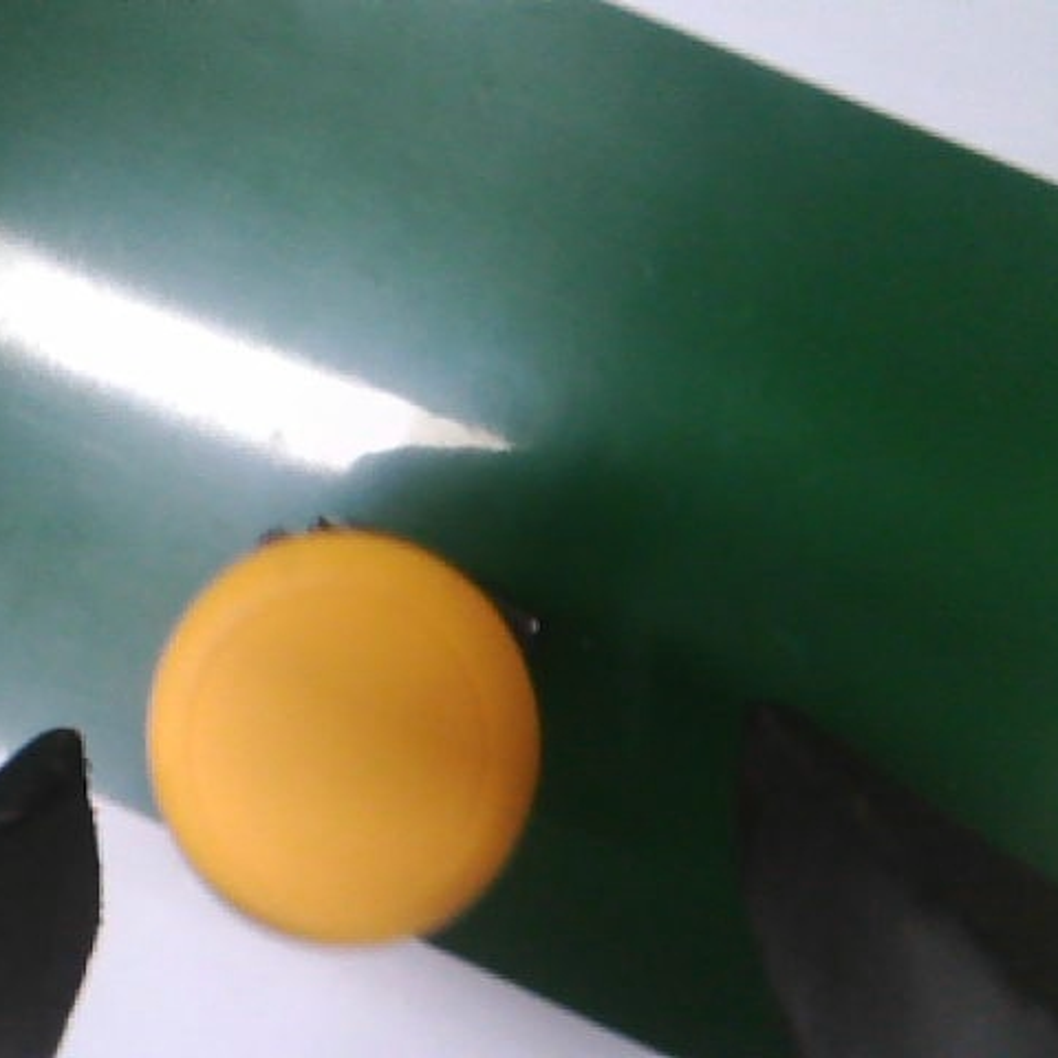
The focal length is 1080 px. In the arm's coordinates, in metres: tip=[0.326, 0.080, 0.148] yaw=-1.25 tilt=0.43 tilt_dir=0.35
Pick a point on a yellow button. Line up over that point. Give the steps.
Yellow button: pixel (347, 735)
Spot straight below the gripper: (431, 801)
Gap right in the picture ≈ -0.009 m
Gap up in the picture ≈ 0.008 m
Picture right, in the arm's axes = (cos(yaw), sin(yaw)) = (cos(-1.25), sin(-1.25)) = (0.315, -0.949)
Picture up, in the arm's axes = (-sin(yaw), cos(yaw)) = (0.949, 0.315)
Move = gap right × picture right + gap up × picture up = -0.009 × (0.315, -0.949) + 0.008 × (0.949, 0.315) = (0.005, 0.011) m
Goal = tip + move = (0.326, 0.080) + (0.005, 0.011) = (0.331, 0.091) m
Length of the move = √(0.005² + 0.011²) = 0.012 m
Lined up already (within 0.02 m)? 0.012 < 0.02, so yes
